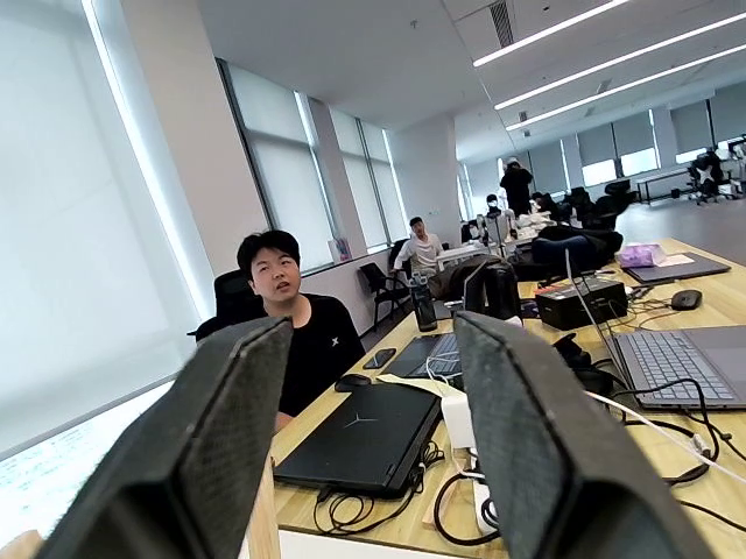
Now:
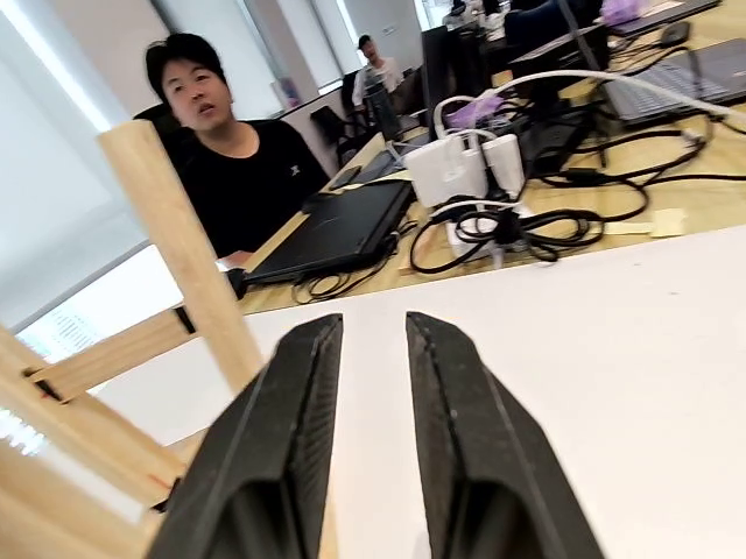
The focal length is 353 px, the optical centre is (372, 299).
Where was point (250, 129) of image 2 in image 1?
[306, 303]
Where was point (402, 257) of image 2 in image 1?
[427, 504]
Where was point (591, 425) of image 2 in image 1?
out of view
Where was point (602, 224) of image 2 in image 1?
hidden
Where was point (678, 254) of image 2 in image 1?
out of view
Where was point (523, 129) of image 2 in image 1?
hidden
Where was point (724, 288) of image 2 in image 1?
out of view
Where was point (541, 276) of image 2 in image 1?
out of view
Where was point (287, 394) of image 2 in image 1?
on the gripper
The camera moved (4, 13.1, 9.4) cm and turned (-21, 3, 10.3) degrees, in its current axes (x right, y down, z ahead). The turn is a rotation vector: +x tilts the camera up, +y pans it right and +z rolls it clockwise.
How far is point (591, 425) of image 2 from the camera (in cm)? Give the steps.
In image 1: out of view, so can't triangulate
Depth ≈ 20.2 cm
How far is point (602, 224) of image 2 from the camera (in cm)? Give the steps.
In image 1: hidden, so can't triangulate
Depth ≈ 35.4 cm
